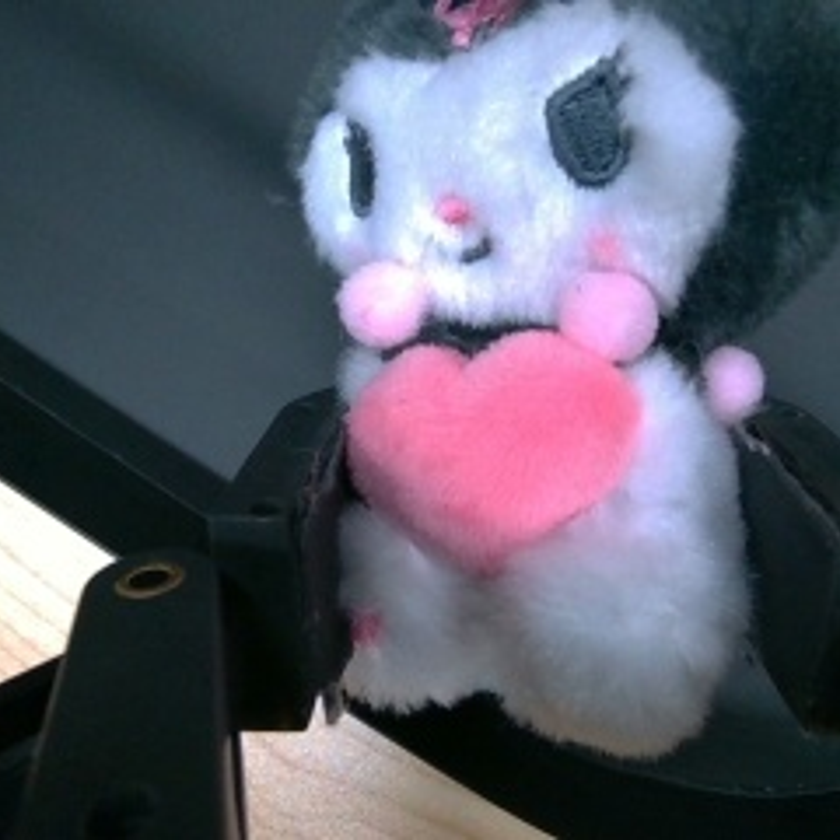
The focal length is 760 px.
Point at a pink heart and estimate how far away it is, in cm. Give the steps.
Location: (488, 435)
Edges: (379, 510), (601, 357)
Apparent size = sqrt((601 - 379)^2 + (510 - 357)^2) = 270 px
True size: about 2.8 cm
Depth = focal length * true size / apparent size = 760 * 2.8 / 270 = 7.9 cm
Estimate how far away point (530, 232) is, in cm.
7.6
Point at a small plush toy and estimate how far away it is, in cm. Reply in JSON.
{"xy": [582, 159], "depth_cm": 7.2}
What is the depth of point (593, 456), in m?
0.074
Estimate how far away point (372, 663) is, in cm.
8.4
